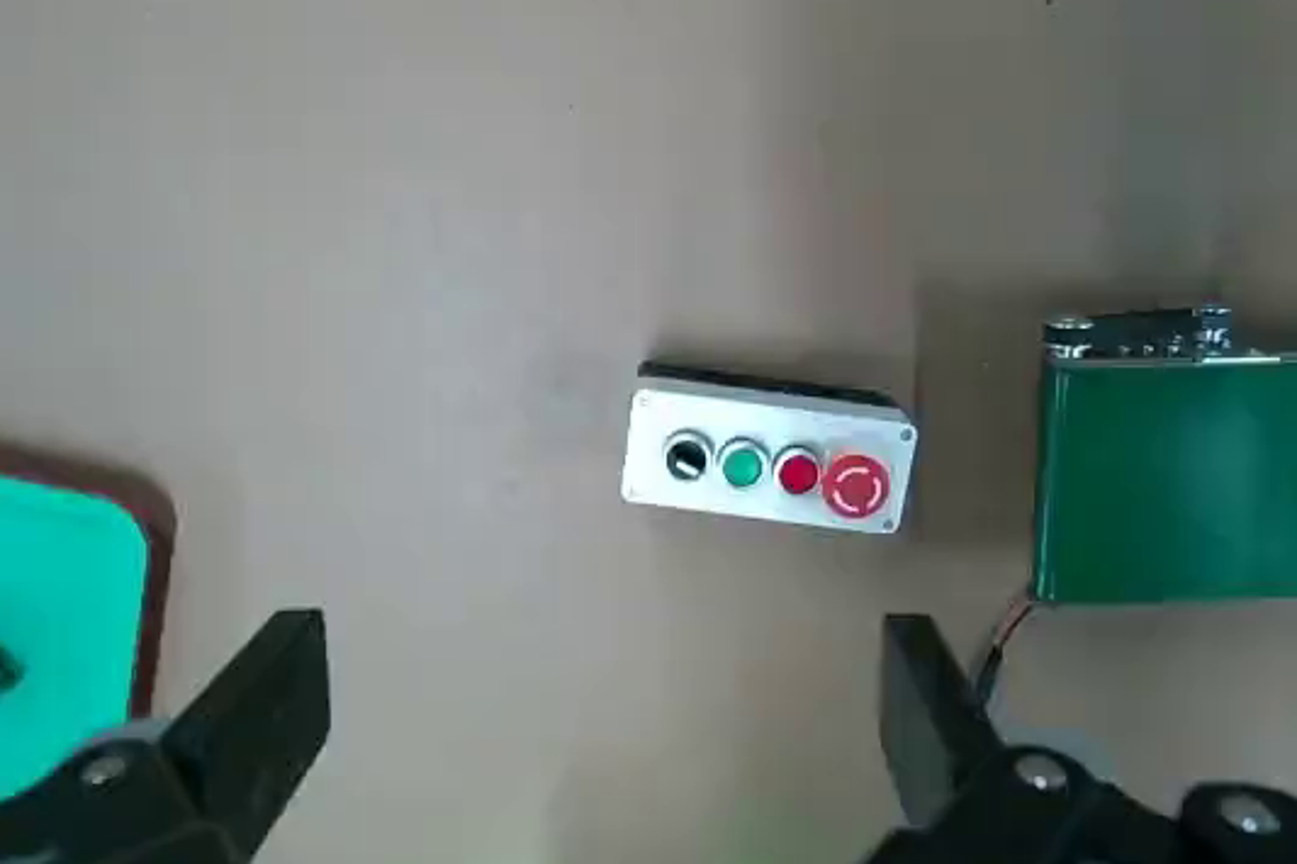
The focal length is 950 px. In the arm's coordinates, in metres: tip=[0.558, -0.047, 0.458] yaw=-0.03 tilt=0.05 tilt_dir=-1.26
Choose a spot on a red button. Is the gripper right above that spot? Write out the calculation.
Red button: at (855, 490)
Spot straight below the gripper: (648, 276)
Offset right in the picture: about 0.120 m
Offset up in the picture: about -0.113 m
Picture right, in the arm's axes = (cos(yaw), sin(yaw)) = (cos(-0.03), sin(-0.03)) = (1.000, -0.030)
Picture up, in the arm's axes = (-sin(yaw), cos(yaw)) = (0.030, 1.000)
Move = offset right * picture right + offset up * picture up = 0.120 * (1.000, -0.030) + (-0.113) * (0.030, 1.000) = (0.117, -0.117) m
New position = tip + move = (0.558, -0.047) + (0.117, -0.117) = (0.675, -0.164) m
Distance to move = sqrt(0.117^2 + (-0.117)^2) = 0.165 m
Lined up (within 0.02 m)? 0.165 >= 0.02, so no
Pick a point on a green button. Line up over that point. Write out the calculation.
Green button: at (740, 466)
Spot straight below the gripper: (648, 276)
Offset right in the picture: about 0.055 m
Offset up in the picture: about -0.102 m
Picture right, in the arm's axes = (cos(yaw), sin(yaw)) = (cos(-0.03), sin(-0.03)) = (1.000, -0.030)
Picture up, in the arm's axes = (-sin(yaw), cos(yaw)) = (0.030, 1.000)
Move = offset right * picture right + offset up * picture up = 0.055 * (1.000, -0.030) + (-0.102) * (0.030, 1.000) = (0.052, -0.104) m
New position = tip + move = (0.558, -0.047) + (0.052, -0.104) = (0.610, -0.151) m
Distance to move = sqrt(0.052^2 + (-0.104)^2) = 0.116 m
Already lined up (within 0.02 m)? 0.116 >= 0.02, so no
